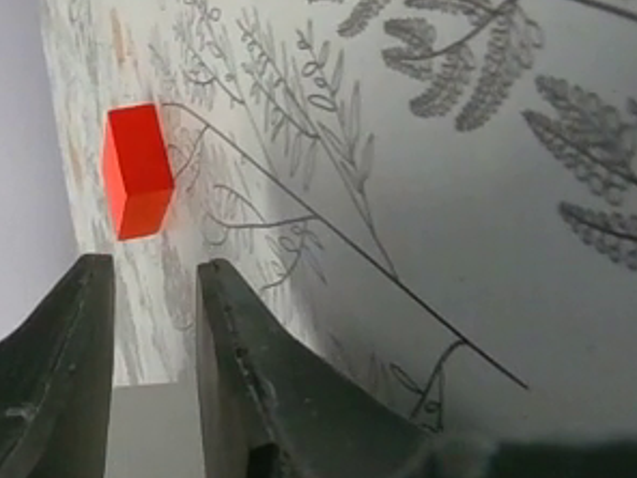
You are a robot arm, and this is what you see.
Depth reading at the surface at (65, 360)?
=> 9.3cm
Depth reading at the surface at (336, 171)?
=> 12.2cm
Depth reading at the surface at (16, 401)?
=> 8.1cm
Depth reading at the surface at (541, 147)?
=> 7.7cm
